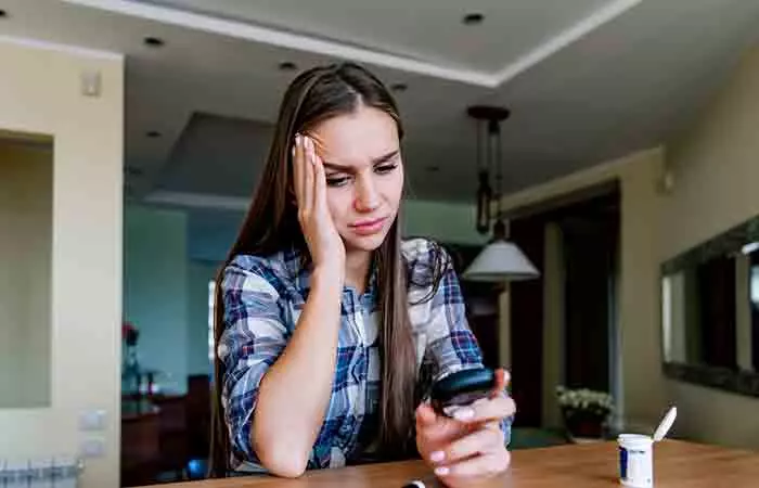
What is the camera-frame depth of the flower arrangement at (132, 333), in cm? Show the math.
Opposite edges: (128, 321), (128, 346)
True span across the view ≈ 19.9 cm
Span in pixels = 346 − 321 = 25 px
Focal length ≈ 780 px
Depth = focal length × true span / span in pixels = 780 × 19.9 / 25 = 620.9 cm
